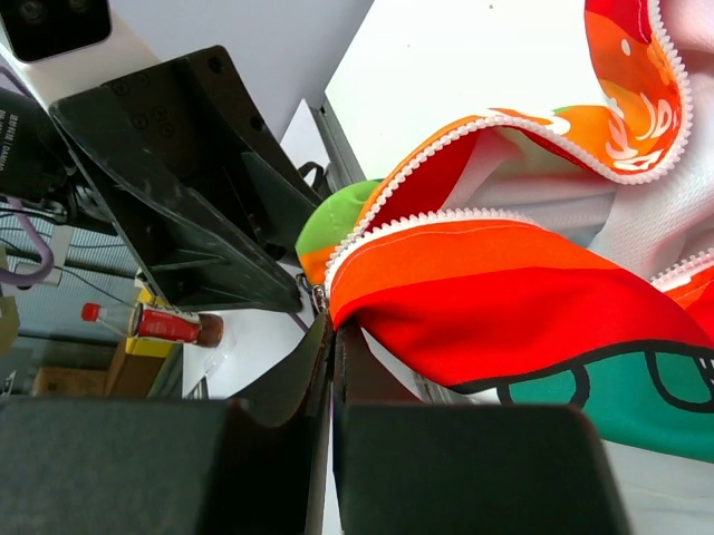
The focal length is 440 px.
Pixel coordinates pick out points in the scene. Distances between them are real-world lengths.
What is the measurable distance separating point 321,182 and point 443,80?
21.7 cm

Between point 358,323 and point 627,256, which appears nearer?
point 358,323

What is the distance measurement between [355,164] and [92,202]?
0.334 m

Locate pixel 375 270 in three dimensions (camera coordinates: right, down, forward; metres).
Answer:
(0.006, -0.001, 0.136)

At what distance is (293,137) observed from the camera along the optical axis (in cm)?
71.9

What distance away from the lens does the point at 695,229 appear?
211mm

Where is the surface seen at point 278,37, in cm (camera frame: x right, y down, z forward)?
(-11.6, -34.7, 63.4)

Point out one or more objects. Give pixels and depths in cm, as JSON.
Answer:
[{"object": "small red-capped bottle", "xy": [151, 323], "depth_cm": 73.8}]

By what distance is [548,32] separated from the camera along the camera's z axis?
332 mm

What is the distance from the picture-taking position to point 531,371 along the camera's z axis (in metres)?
0.129

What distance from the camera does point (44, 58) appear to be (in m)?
0.179

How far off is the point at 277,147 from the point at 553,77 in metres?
0.230

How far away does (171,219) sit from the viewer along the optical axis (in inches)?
7.60

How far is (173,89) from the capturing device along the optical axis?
202mm

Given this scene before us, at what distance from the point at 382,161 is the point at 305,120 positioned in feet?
0.847

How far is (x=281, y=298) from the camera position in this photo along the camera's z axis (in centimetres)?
17.7

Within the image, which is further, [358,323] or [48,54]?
[48,54]

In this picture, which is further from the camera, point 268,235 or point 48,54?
point 268,235
